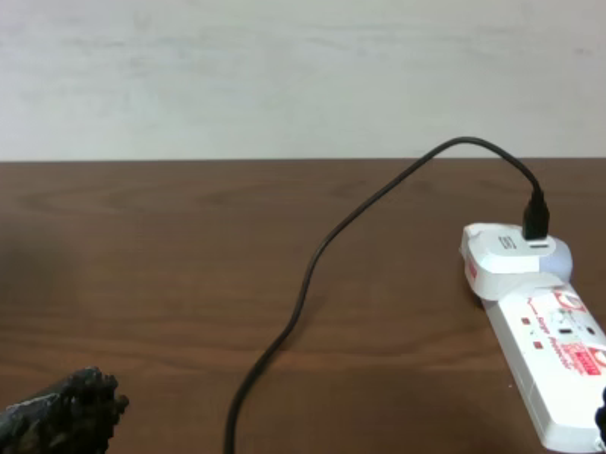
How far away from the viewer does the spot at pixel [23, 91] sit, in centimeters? Maybe 59.5 cm.
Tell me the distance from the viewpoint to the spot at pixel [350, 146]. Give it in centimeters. Somewhere near 60.8 cm.
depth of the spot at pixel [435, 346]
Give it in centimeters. I'd say 32.5 cm.
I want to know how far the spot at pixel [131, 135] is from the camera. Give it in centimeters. The camera is 61.5 cm from the spot at pixel [131, 135].
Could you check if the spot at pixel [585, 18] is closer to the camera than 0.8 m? Yes
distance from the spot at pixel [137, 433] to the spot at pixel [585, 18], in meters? My estimate is 0.578 m.
